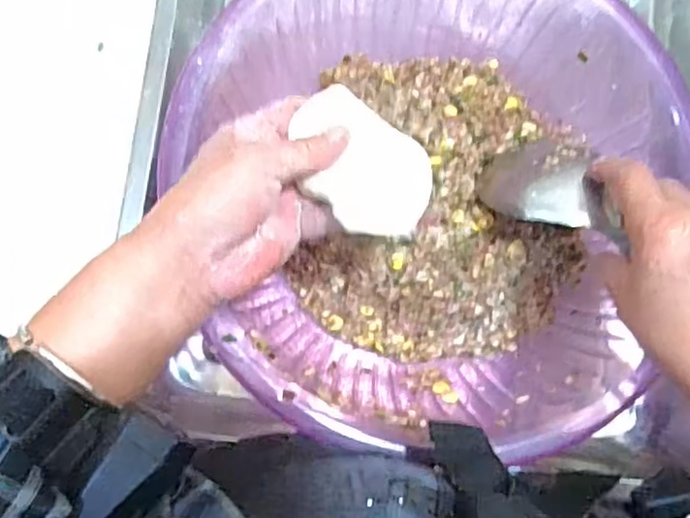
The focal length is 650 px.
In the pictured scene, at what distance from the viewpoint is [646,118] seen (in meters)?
0.41

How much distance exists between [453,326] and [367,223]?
15.1 cm

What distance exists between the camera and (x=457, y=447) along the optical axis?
0.31 metres

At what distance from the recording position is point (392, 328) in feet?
1.50

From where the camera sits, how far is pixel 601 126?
1.446 feet

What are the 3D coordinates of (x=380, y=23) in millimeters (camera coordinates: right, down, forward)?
(30, -202, 561)

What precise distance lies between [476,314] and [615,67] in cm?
18.3

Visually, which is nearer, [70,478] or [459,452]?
[70,478]

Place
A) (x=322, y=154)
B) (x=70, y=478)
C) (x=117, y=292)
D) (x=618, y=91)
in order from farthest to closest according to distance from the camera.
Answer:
(x=618, y=91)
(x=322, y=154)
(x=117, y=292)
(x=70, y=478)

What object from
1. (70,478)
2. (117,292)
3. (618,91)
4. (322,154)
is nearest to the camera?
(70,478)

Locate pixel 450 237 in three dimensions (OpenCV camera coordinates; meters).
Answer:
(0.069, -0.014, 0.426)

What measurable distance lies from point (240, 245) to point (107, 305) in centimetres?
6.6

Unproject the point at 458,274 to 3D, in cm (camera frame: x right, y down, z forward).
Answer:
(7.6, 1.0, 43.9)

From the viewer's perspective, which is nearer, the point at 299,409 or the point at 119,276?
the point at 119,276

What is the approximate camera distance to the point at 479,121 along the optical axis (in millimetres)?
441

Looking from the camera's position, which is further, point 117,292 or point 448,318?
point 448,318

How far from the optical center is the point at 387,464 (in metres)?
0.30

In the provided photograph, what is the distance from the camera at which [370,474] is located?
11.18 inches

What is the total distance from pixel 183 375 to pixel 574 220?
0.883 ft

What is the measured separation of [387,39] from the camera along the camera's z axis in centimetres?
57.5

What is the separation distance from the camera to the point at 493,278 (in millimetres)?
445

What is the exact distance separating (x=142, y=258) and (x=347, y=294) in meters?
0.17

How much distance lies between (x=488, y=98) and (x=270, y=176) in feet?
0.63
